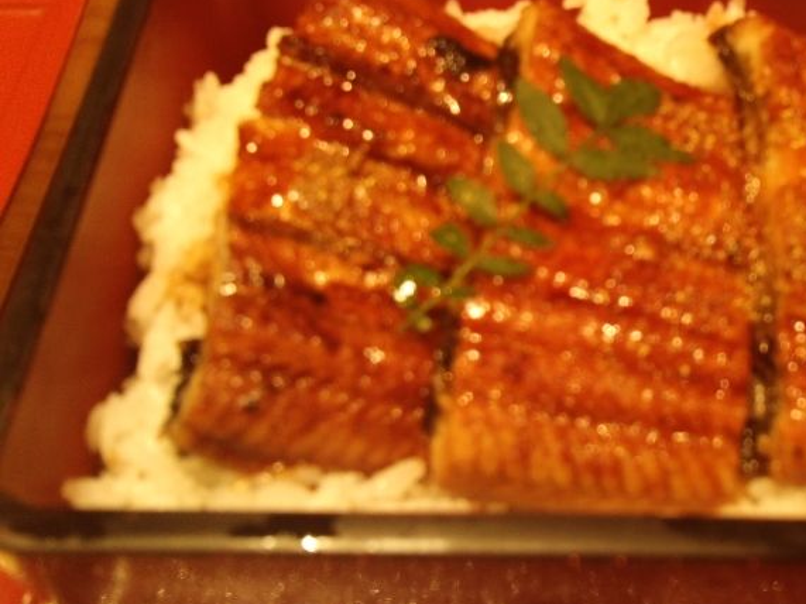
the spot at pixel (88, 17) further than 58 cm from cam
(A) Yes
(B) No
(B) No

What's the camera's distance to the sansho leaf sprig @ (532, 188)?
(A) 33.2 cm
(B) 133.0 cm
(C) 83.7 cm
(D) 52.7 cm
(A) 33.2 cm

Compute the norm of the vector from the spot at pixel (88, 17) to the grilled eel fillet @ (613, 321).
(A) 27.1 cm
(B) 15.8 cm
(B) 15.8 cm

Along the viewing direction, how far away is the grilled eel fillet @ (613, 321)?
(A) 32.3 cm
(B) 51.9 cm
(A) 32.3 cm

